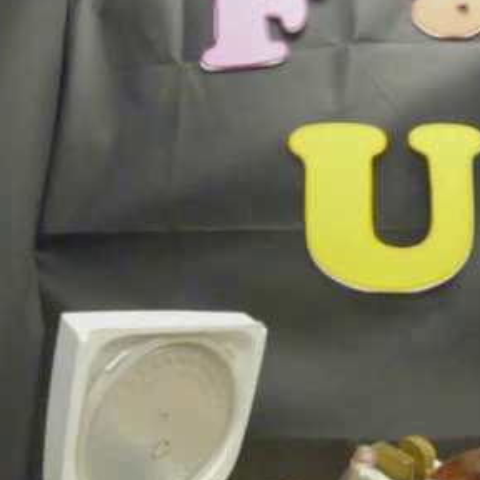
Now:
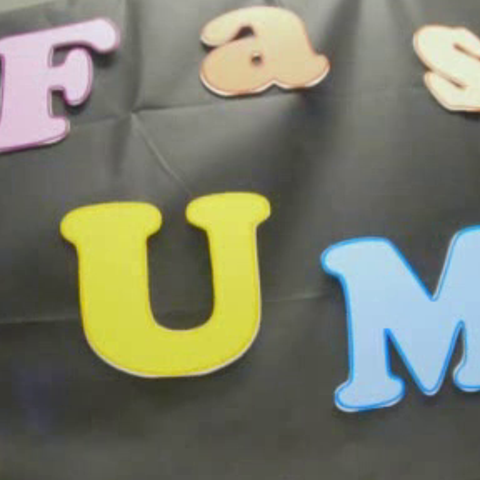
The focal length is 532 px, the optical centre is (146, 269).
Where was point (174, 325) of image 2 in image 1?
[393, 243]
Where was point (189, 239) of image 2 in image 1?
[411, 163]
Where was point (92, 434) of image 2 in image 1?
[308, 345]
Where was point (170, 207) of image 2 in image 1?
[394, 131]
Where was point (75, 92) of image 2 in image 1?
[292, 21]
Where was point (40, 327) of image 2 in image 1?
[261, 236]
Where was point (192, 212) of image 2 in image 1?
[414, 138]
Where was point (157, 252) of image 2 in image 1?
[381, 172]
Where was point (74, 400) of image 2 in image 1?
[286, 312]
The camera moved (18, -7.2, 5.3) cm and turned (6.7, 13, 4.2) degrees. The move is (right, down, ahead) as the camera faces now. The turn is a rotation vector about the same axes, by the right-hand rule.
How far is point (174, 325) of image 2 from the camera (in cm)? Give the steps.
Same point in image 1: (393, 243)
Lens distortion: too large to triangulate
Depth ≈ 86.8 cm
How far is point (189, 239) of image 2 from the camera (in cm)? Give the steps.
Same point in image 1: (411, 163)
Lens distortion: too large to triangulate
Depth ≈ 89.7 cm
